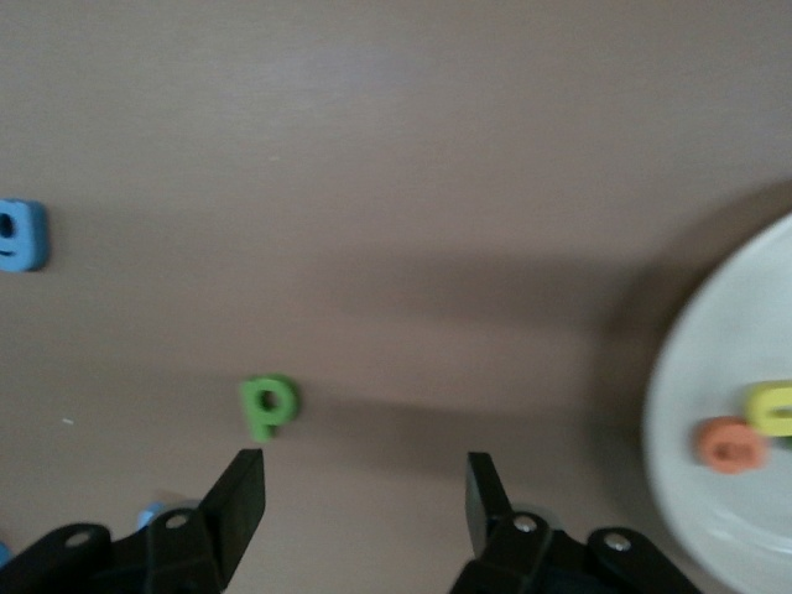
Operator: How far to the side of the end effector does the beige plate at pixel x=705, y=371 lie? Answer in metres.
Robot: Estimate: 0.147 m to the right.
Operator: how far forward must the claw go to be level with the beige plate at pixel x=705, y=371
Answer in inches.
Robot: Roughly 1.9 in.
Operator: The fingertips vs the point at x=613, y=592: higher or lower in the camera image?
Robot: The fingertips are higher in the camera image.
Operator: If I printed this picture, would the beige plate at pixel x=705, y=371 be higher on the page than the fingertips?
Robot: Yes.
